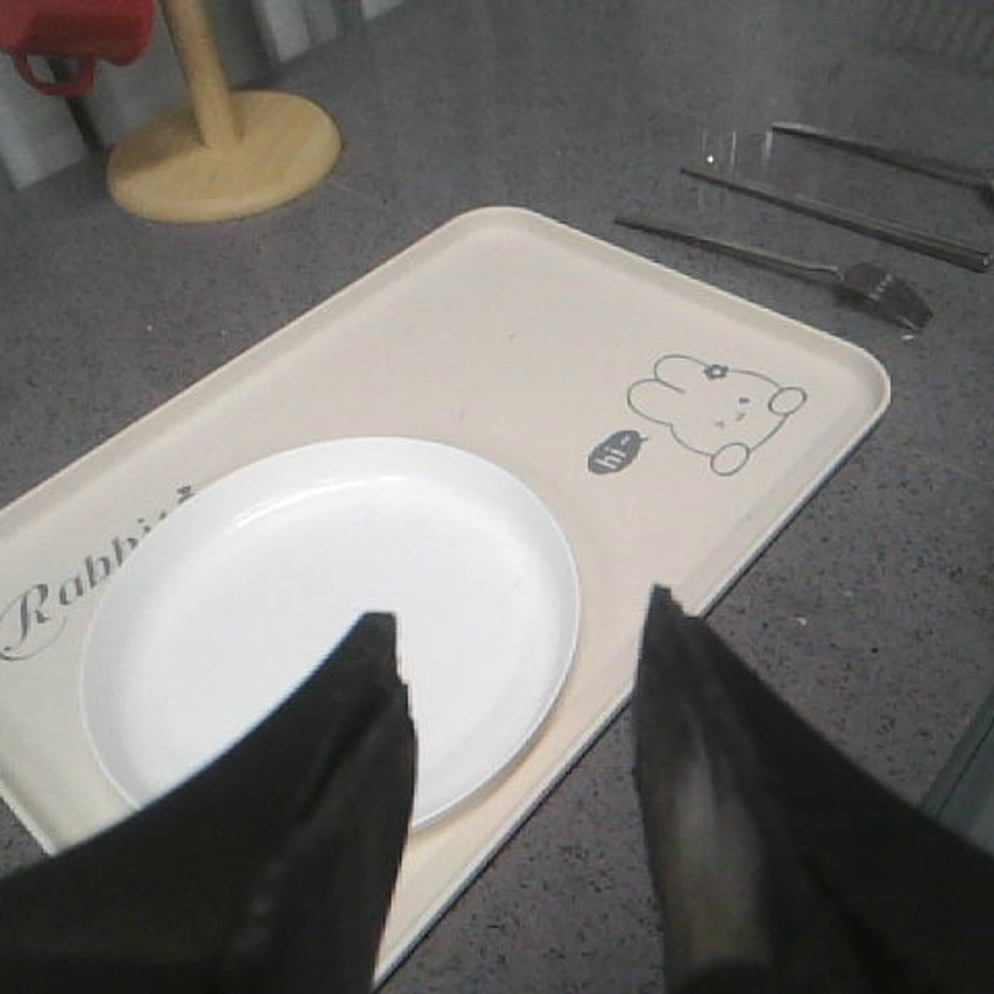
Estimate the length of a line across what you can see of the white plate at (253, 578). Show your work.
Real span ≈ 18.1 cm
Opposite edges: (98, 608), (575, 644)
Apparent span = √((575 − 98)² + (644 − 608)²) = 478 px
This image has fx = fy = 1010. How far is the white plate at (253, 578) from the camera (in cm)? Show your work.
Distance = focal length × real span / apparent span = 1010 × 18.1 / 478 = 38.2 cm
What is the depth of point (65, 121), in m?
0.671
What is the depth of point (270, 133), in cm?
67.1
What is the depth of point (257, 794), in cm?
7.8
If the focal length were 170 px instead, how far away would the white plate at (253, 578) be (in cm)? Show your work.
Distance = focal length × real span / apparent span = 170 × 18.1 / 478 = 6.4 cm
